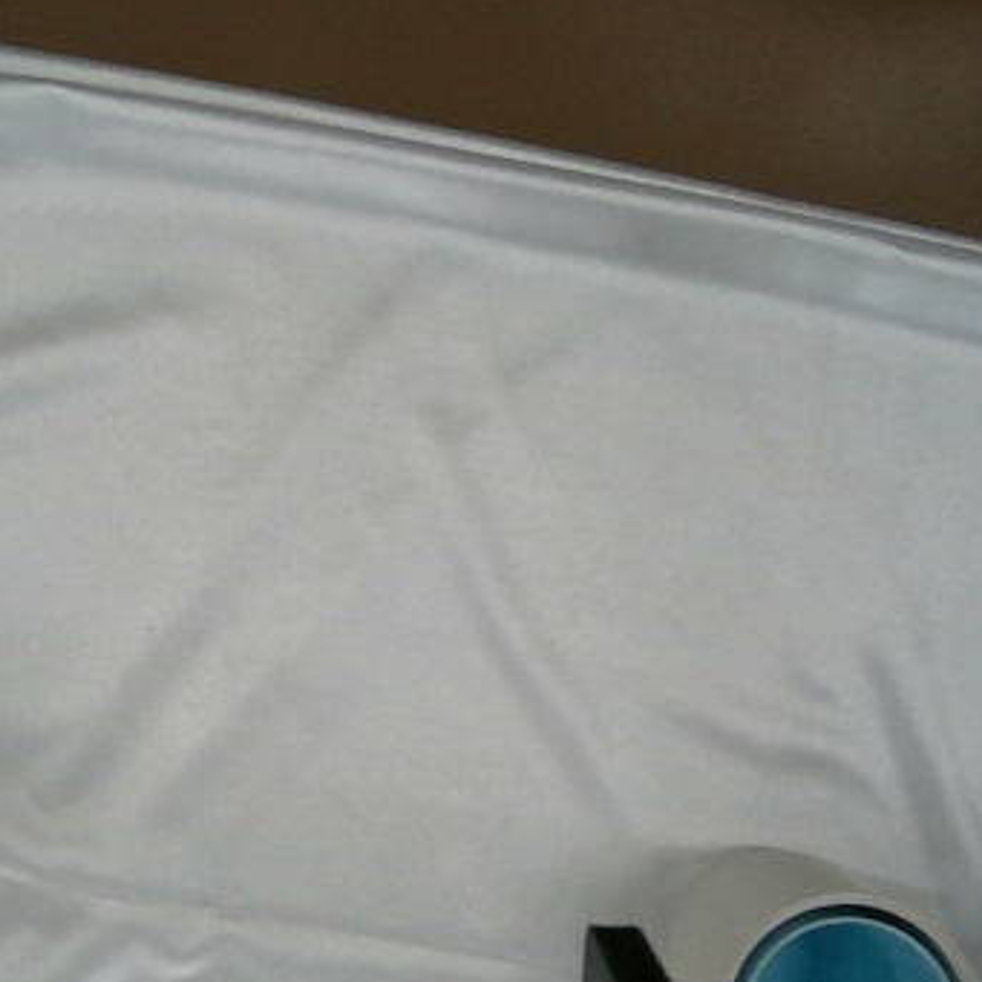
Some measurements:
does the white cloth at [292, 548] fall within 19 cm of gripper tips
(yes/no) no
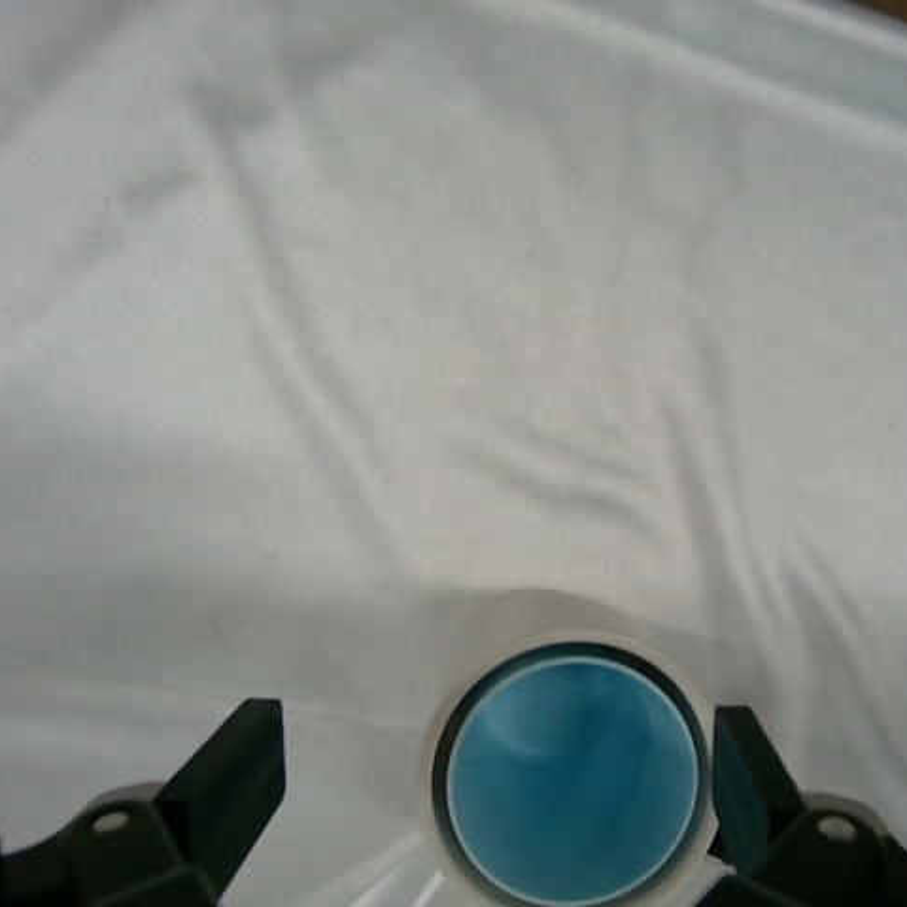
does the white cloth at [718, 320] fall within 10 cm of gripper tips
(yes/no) no
